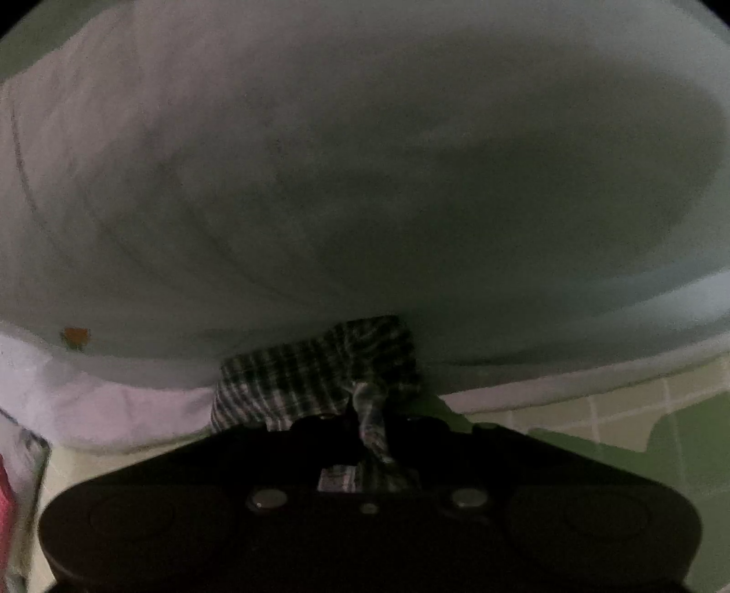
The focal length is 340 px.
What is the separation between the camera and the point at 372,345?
12.6 cm

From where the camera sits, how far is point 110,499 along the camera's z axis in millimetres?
43

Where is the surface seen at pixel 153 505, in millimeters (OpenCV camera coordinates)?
(-40, 35, 46)

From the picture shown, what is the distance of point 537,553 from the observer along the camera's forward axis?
0.04 meters

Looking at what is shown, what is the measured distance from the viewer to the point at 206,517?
46mm

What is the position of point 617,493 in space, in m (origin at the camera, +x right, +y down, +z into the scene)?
(0.049, 0.035, 0.046)

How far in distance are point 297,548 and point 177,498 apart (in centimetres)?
2.6

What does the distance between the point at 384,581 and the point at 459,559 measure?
0.01m

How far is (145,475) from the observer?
5.5cm

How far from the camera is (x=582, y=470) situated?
5.8cm

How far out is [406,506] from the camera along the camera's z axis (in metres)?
0.05

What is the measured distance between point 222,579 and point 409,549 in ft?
0.09

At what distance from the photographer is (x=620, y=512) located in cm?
4.1

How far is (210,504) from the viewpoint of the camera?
50 millimetres

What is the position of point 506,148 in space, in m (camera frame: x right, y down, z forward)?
(0.034, -0.042, 0.072)

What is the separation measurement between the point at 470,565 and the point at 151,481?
6.2cm
